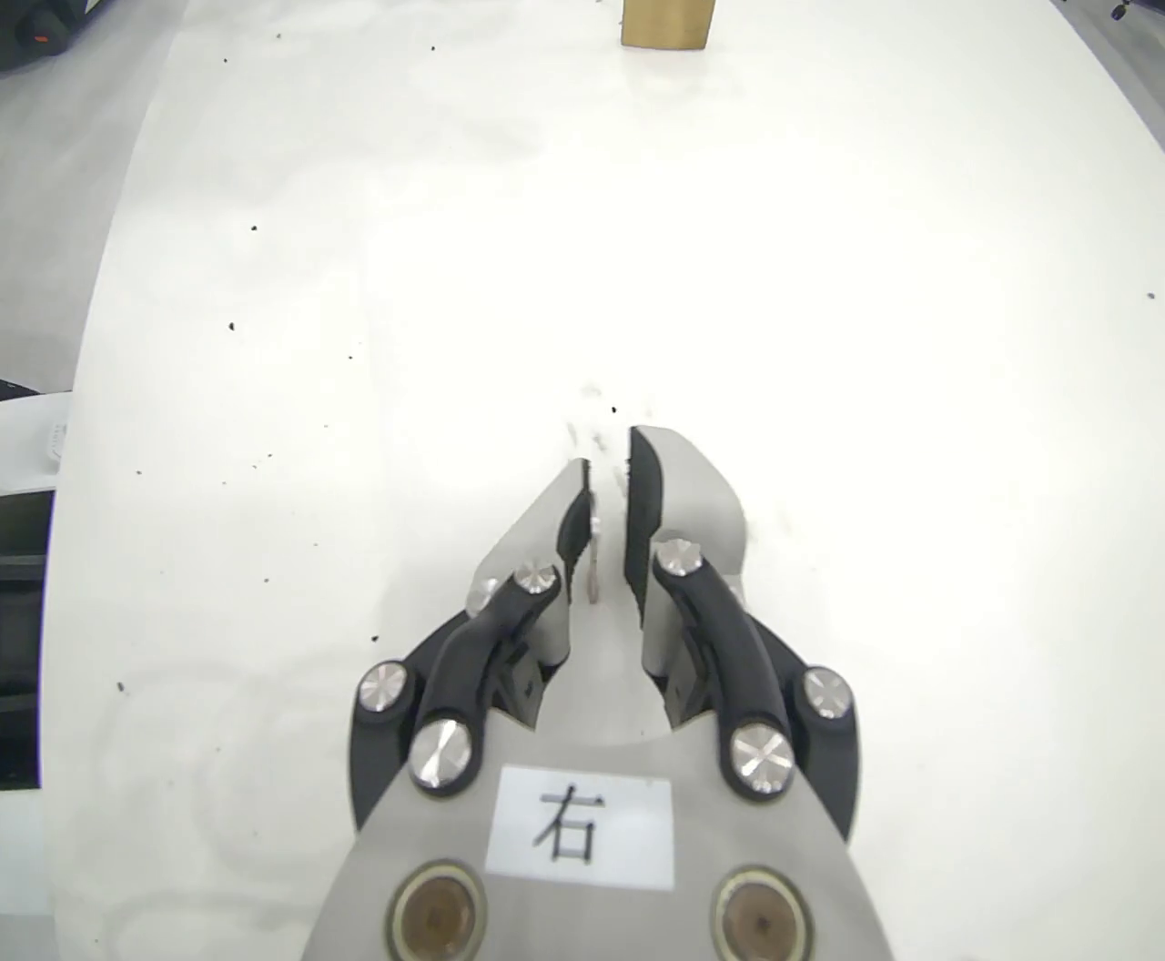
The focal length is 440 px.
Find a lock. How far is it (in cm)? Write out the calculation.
Position in the image: (665, 23)
Edge pixels: (622, 25), (710, 25)
Size in the image = 710 - 622 = 88 px
Real size ≈ 4.2 cm
Distance = focal length * real size / size in the image = 440 * 4.2 / 88 = 21.0 cm
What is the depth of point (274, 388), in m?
0.15
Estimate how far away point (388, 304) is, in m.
0.16
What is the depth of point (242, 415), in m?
0.15
